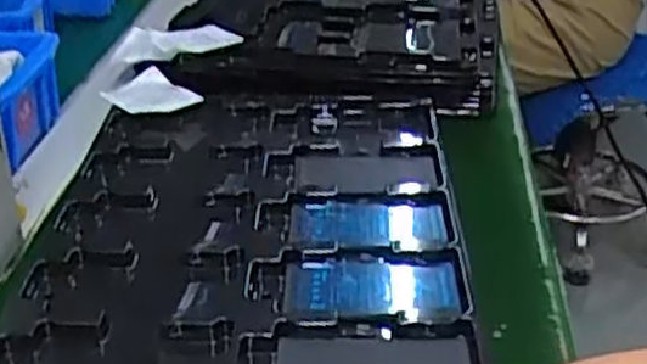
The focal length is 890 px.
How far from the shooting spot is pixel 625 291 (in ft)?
5.171

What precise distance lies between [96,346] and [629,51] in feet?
3.995

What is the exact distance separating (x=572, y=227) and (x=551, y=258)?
113.5cm

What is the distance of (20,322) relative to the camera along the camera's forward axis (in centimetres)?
41.7

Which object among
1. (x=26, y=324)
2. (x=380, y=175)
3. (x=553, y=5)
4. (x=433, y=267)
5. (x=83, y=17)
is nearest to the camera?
(x=26, y=324)

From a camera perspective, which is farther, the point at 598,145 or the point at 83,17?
the point at 598,145

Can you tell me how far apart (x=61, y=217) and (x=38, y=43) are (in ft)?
0.589

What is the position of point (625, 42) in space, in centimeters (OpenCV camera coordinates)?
(49.1, -22.7, 143.5)

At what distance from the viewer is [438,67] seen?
0.622 metres

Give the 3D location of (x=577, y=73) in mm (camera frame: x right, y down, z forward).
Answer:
(410, -175, 1429)

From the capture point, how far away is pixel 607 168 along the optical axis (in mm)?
1671

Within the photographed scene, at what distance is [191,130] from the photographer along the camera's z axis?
61.7 centimetres

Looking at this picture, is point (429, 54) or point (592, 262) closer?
point (429, 54)

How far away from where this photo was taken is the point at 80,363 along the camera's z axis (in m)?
0.413

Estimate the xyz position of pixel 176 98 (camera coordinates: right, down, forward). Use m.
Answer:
(-0.102, -0.058, 0.618)

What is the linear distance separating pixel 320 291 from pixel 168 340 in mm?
78

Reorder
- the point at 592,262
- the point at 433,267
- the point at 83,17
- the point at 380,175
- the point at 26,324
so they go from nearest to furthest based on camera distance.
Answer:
the point at 26,324, the point at 433,267, the point at 380,175, the point at 83,17, the point at 592,262

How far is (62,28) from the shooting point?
0.797 m

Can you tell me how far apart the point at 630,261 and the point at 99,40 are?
1092 millimetres

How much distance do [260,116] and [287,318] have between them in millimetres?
225

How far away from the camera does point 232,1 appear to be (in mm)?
738

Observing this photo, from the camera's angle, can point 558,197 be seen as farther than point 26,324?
Yes

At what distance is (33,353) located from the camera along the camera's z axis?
0.411 m
